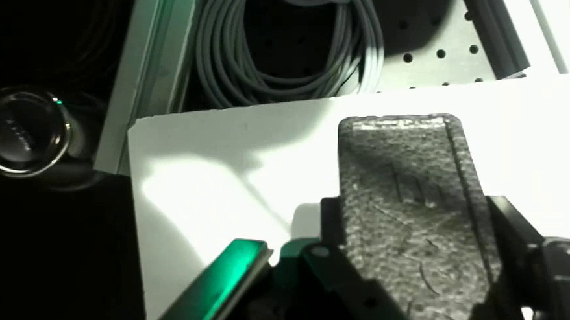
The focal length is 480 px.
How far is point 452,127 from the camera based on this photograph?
0.567 feet

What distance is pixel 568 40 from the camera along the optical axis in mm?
288

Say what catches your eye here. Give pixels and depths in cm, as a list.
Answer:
- flat white panel (205, 203): 31.1 cm
- duster (413, 203): 15.2 cm
- perforated plate (454, 69): 34.1 cm

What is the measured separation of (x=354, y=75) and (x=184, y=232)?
0.167 m

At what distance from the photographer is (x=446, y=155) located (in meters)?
0.164

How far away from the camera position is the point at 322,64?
36.1cm

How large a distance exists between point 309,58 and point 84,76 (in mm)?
167

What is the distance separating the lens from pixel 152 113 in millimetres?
329

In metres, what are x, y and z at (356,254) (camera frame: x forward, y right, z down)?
(0.140, 0.021, 0.028)

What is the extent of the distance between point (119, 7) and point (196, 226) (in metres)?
0.175

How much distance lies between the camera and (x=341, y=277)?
0.341 ft

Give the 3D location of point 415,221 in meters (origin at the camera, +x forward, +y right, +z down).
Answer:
(0.147, 0.041, 0.019)

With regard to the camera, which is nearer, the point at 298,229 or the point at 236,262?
the point at 236,262

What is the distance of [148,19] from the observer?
330 millimetres

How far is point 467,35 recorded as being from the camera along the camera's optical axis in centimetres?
34.1

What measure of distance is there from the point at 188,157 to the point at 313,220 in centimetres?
9.0

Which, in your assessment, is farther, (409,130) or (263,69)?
(263,69)

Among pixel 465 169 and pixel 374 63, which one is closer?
pixel 465 169
